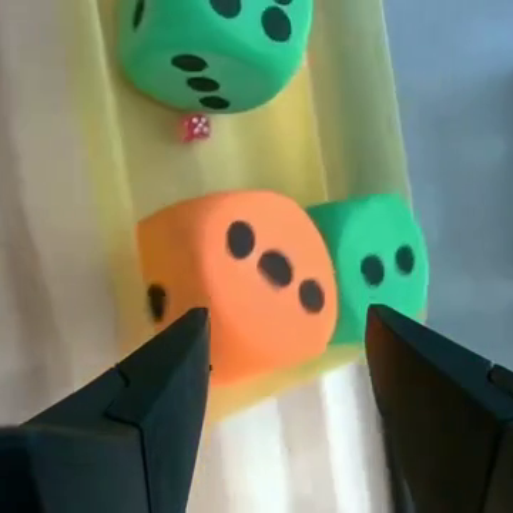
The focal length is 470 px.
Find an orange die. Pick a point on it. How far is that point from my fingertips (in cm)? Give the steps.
Where the fingertips would meet: pixel (300, 335), depth ≈ 10.9 cm
Orange die: pixel (232, 248), depth ≈ 19.4 cm
Forward = object depth − fingertip depth = 19.4 − 10.9 = 8.5 cm
Right of the fingertips ≈ -2.0 cm
Down from the fingertips ≈ -2.2 cm
Distance = √(forward² + right² + down²) = √(8.5² + (-2.0)² + (-2.2)²) = 9.0 cm
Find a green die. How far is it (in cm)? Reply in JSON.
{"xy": [210, 52], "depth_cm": 21.3}
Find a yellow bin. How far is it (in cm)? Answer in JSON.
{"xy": [311, 148], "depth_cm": 34.0}
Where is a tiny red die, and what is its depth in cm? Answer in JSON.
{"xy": [194, 127], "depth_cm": 27.7}
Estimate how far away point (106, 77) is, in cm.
25.7
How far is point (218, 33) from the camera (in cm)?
20.7
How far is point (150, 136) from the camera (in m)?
0.270
